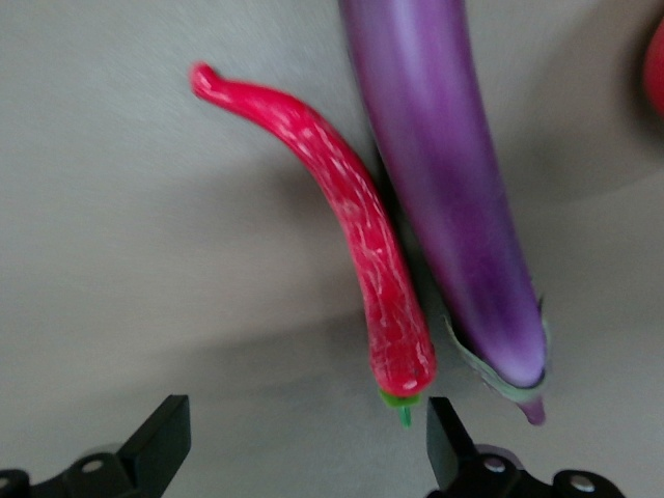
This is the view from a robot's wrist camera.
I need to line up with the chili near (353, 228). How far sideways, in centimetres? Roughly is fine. 2 right
